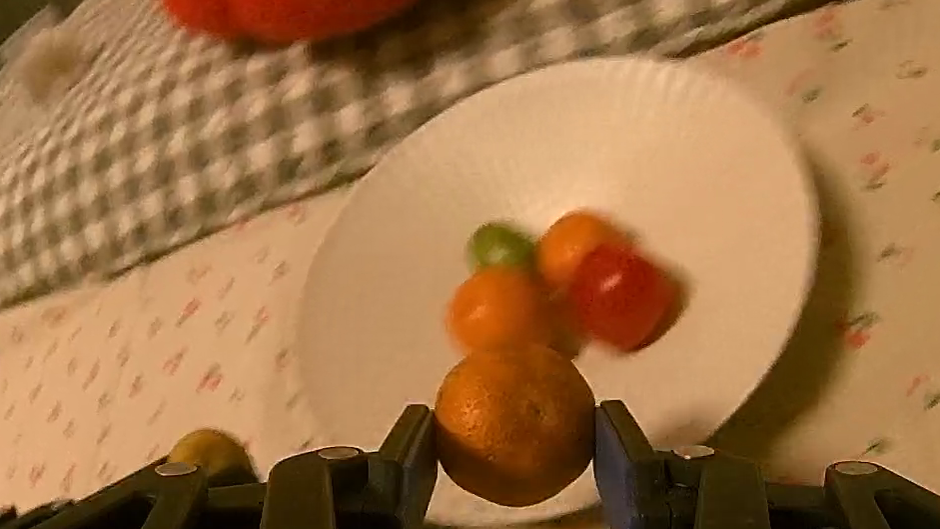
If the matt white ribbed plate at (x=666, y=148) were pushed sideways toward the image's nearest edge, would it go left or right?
right
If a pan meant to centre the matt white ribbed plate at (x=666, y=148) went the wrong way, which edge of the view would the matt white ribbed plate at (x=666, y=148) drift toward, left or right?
right
